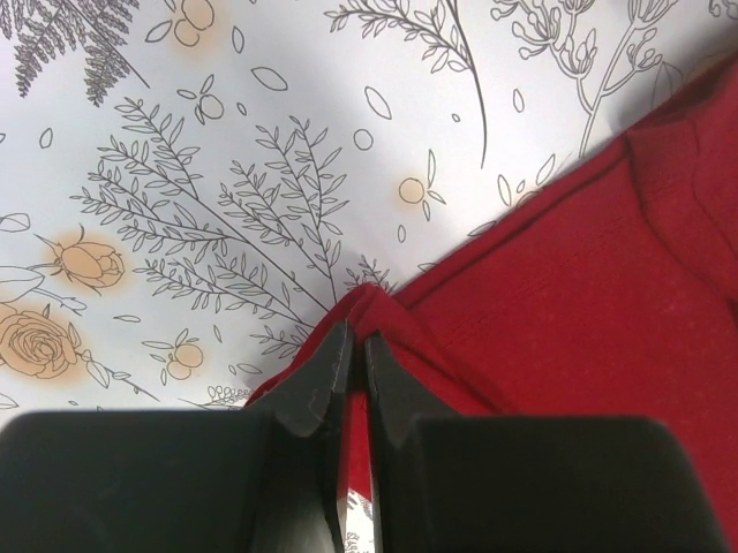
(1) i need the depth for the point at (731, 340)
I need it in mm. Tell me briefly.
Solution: Roughly 180 mm.
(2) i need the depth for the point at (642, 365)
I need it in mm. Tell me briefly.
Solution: Roughly 181 mm.
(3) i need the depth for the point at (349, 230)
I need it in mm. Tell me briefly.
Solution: Roughly 148 mm.
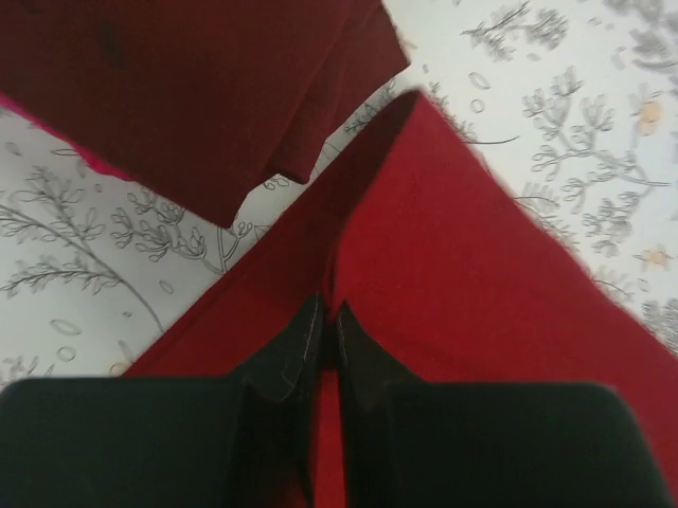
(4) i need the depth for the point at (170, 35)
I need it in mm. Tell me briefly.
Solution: Roughly 97 mm.
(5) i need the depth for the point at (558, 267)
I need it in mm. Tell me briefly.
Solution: Roughly 217 mm.
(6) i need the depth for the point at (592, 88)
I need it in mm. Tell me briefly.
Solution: Roughly 207 mm.
